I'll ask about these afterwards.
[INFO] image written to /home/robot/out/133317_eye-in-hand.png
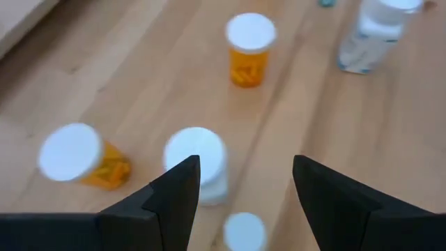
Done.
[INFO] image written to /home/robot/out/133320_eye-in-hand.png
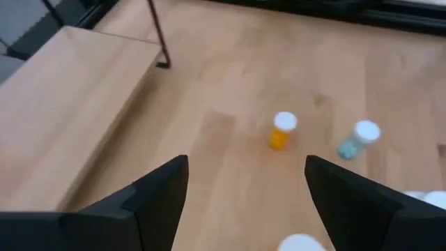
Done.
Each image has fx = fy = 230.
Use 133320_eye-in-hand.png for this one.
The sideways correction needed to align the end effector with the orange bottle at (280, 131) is 56 millimeters to the right.
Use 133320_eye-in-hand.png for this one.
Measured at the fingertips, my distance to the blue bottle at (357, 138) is 213 millimeters.
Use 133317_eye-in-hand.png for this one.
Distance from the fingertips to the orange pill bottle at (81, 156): 125 millimeters.
